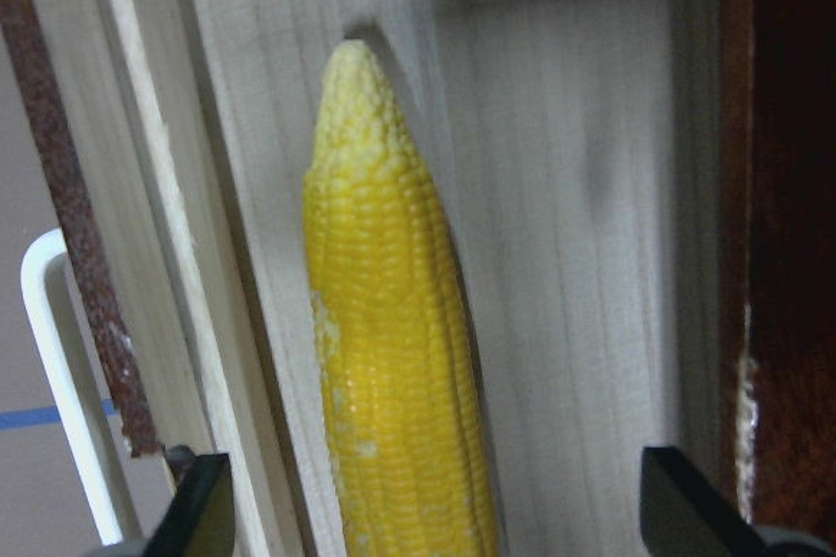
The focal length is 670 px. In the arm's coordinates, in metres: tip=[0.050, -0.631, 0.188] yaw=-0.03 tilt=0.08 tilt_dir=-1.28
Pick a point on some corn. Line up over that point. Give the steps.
Corn: pixel (397, 354)
Going straight down, the gripper lands at: (421, 410)
Offset right in the image ≈ -0.007 m
Offset up in the image ≈ 0.017 m
Image right, in the arm's axes = (cos(yaw), sin(yaw)) = (cos(-0.03), sin(-0.03)) = (1.000, -0.030)
Image up, in the arm's axes = (-sin(yaw), cos(yaw)) = (0.030, 1.000)
Move = offset right × image right + offset up × image up = -0.007 × (1.000, -0.030) + 0.017 × (0.030, 1.000) = (-0.006, 0.017) m
Goal = tip + move = (0.050, -0.631) + (-0.006, 0.017) = (0.044, -0.614) m
Length of the move = √((-0.006)² + 0.017²) = 0.018 m
Lined up before the move (within 0.02 m)? 0.018 < 0.02, so yes
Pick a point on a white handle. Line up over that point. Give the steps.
White handle: pixel (61, 369)
Going straight down, the gripper lands at: (421, 410)
Offset right in the image ≈ -0.106 m
Offset up in the image ≈ 0.010 m
Image right, in the arm's axes = (cos(yaw), sin(yaw)) = (cos(-0.03), sin(-0.03)) = (1.000, -0.030)
Image up, in the arm's axes = (-sin(yaw), cos(yaw)) = (0.030, 1.000)
Move = offset right × image right + offset up × image up = -0.106 × (1.000, -0.030) + 0.010 × (0.030, 1.000) = (-0.106, 0.013) m
Goal = tip + move = (0.050, -0.631) + (-0.106, 0.013) = (-0.056, -0.618) m
Length of the move = √((-0.106)² + 0.013²) = 0.107 m
Lined up before the move (within 0.02 m)? 0.107 ≥ 0.02, so no
